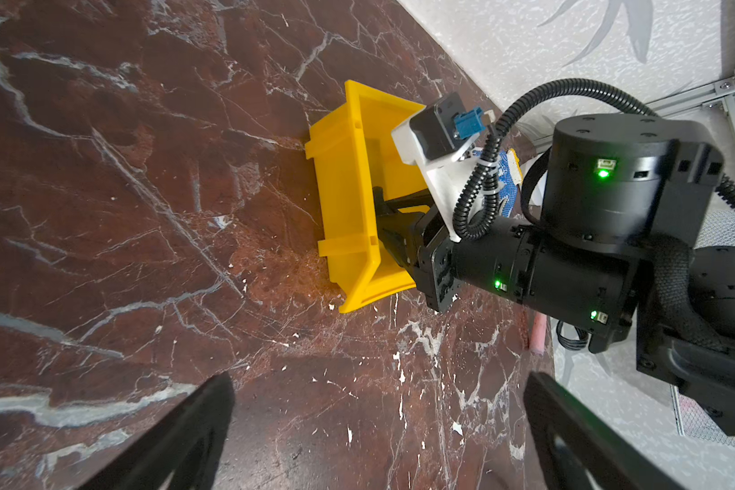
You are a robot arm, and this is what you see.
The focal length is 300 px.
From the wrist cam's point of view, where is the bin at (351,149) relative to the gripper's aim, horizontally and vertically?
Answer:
2 cm to the left, 2 cm up
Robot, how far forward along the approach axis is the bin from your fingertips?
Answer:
18 cm
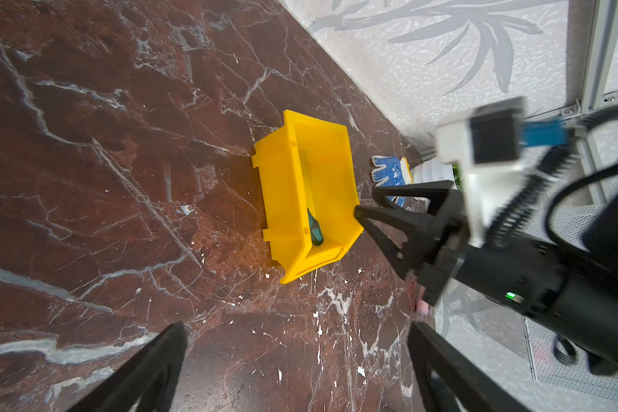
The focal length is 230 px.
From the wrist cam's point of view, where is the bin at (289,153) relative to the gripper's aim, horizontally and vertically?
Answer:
1 cm to the left, 2 cm up
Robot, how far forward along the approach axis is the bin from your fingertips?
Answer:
18 cm
